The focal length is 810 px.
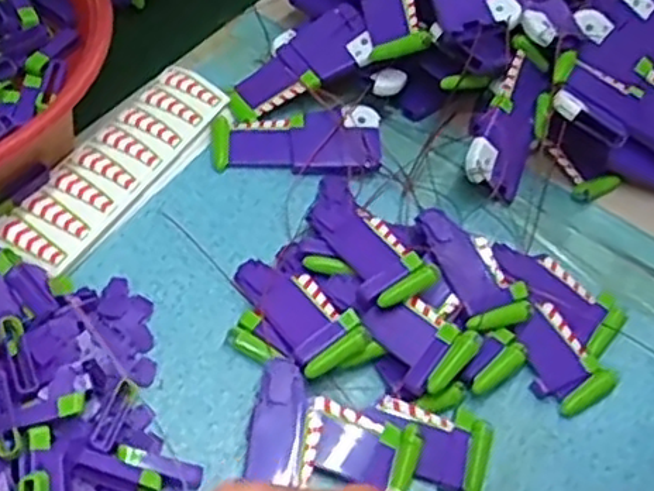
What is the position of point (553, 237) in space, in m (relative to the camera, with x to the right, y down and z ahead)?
(0.154, -0.006, 0.582)

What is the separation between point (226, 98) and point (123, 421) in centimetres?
25.3

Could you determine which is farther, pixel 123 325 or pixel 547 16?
pixel 547 16

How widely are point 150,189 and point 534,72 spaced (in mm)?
293

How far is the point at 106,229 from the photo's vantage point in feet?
1.647

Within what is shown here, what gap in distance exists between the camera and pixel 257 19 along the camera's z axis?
26.14 inches

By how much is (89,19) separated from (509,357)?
0.334 m

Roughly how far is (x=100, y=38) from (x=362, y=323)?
0.768 feet

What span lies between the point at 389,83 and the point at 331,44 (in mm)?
51

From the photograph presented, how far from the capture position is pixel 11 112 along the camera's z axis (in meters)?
0.464

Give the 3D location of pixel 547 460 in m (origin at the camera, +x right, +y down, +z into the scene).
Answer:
(0.122, 0.120, 0.480)

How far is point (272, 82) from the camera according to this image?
591 mm

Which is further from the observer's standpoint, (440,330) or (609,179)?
(609,179)

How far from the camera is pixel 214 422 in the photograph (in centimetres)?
45.4

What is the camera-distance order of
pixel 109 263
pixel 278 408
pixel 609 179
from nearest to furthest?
pixel 278 408 → pixel 109 263 → pixel 609 179

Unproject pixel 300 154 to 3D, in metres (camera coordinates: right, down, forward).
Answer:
(-0.019, -0.064, 0.570)

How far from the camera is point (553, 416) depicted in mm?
495

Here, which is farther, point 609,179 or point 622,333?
point 609,179

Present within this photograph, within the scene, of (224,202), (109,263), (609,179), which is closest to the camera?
(109,263)

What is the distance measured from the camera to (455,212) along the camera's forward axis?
56.8cm

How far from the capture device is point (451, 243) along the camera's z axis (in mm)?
533

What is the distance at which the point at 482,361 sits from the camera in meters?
0.494

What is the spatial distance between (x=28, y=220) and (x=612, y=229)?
395 mm
